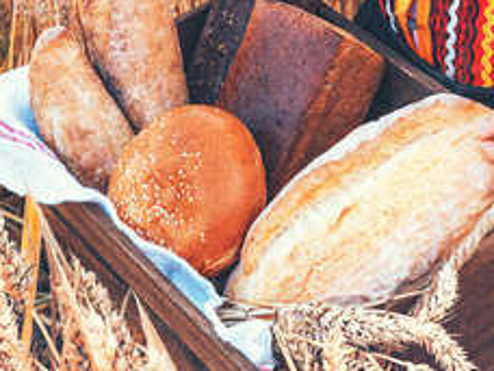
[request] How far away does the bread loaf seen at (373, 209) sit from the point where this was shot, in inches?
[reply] About 40.1 inches
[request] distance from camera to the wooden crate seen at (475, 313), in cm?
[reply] About 98.0 centimetres
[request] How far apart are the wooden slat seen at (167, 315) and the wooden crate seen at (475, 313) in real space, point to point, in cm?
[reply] About 22.3 centimetres
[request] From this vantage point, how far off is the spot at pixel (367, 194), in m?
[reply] About 1.027 metres
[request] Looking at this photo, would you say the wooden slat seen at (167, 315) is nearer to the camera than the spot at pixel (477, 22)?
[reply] Yes
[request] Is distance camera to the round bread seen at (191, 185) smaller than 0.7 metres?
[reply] No
